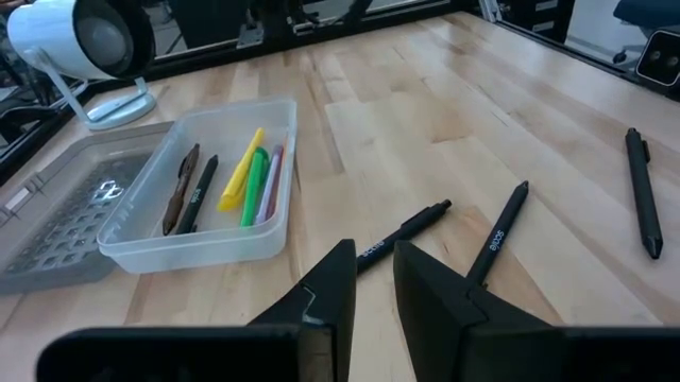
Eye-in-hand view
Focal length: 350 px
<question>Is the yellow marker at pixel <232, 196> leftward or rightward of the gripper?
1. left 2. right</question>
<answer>1</answer>
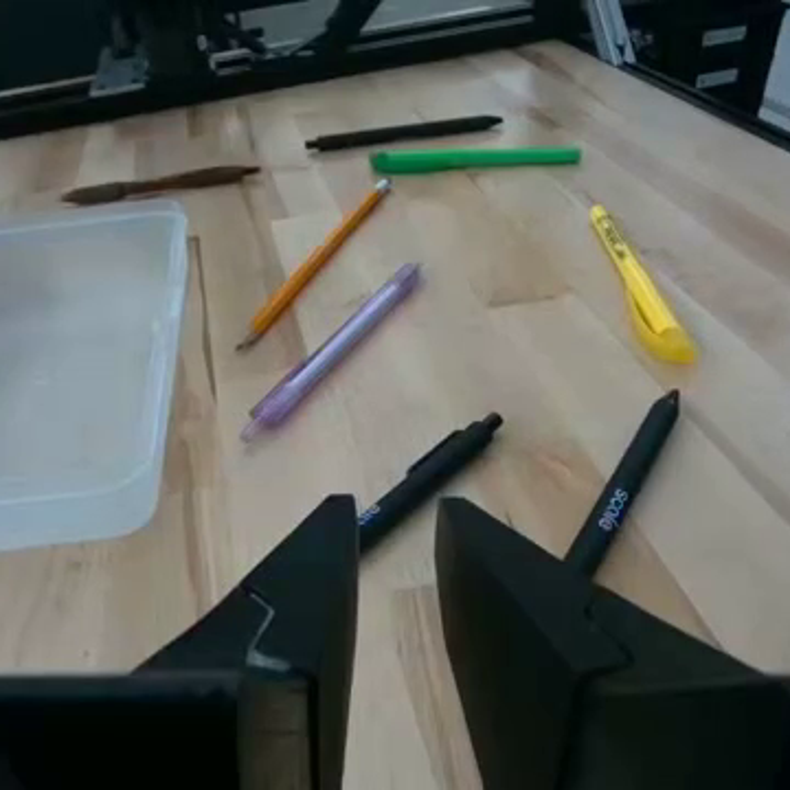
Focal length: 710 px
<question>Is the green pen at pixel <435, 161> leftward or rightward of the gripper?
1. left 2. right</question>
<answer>2</answer>
